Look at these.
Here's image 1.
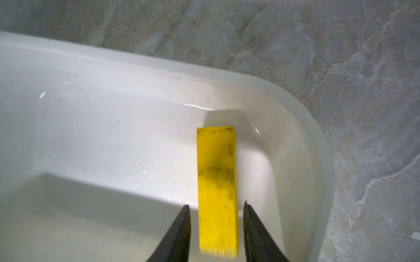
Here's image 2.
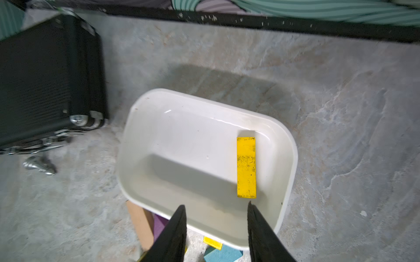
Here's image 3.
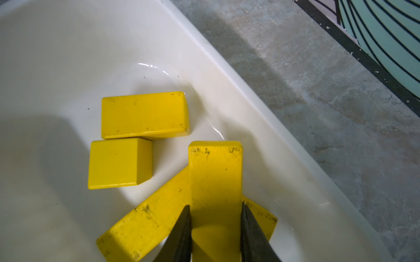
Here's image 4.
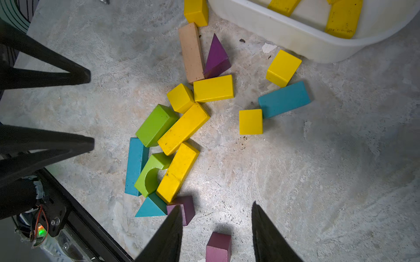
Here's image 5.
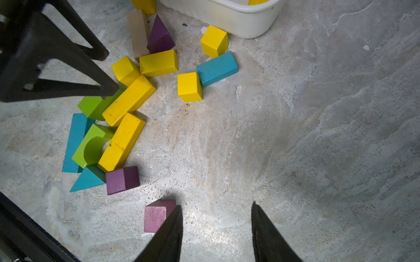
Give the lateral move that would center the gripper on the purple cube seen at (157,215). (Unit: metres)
0.074 m to the left
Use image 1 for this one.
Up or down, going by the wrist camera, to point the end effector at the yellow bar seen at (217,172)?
Up
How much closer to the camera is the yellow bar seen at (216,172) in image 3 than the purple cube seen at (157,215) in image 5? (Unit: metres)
0.109 m
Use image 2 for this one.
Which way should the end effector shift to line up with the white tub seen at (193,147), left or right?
Left
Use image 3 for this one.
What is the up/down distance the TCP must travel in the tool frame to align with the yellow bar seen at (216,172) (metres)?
0.032 m up
